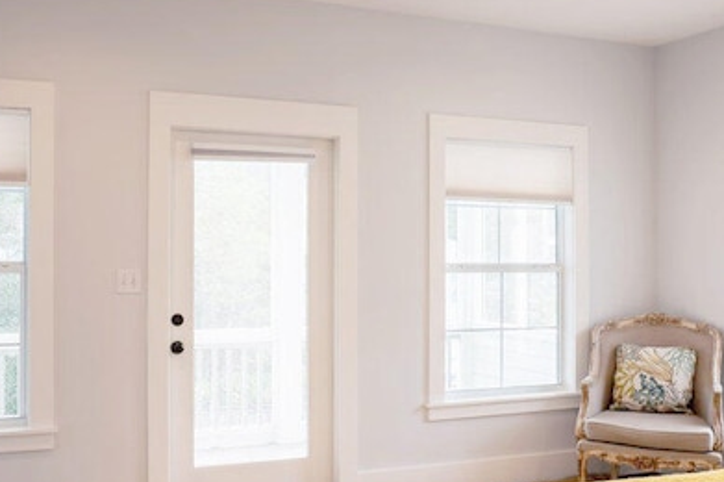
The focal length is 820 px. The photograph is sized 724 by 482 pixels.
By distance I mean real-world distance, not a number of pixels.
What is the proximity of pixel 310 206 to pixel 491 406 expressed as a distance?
1.50 m

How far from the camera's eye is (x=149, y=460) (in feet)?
12.7

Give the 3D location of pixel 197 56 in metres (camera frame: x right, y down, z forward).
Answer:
(-0.80, -0.89, 4.00)

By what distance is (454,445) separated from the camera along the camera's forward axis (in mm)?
4501

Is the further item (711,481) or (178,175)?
(178,175)

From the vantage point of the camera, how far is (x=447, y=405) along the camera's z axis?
4.45 meters

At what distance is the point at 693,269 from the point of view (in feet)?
15.8

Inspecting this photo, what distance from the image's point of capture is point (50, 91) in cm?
373

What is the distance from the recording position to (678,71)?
16.2 feet

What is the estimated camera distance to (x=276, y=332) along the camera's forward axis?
4.23 m

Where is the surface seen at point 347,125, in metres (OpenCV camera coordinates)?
(-0.08, -0.60, 4.26)

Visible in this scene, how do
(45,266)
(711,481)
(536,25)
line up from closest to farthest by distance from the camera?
1. (711,481)
2. (45,266)
3. (536,25)

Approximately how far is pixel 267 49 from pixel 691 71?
98.7 inches

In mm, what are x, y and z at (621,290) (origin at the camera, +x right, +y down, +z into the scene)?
(1558, 295, 4964)

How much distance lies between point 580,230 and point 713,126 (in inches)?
36.8

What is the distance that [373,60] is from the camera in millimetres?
4357

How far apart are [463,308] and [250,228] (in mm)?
1297

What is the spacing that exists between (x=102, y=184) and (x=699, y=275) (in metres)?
3.32

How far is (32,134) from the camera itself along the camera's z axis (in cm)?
370

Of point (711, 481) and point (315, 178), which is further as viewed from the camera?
point (315, 178)

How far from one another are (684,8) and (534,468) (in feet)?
8.61

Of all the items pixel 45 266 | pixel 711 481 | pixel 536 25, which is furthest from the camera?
pixel 536 25
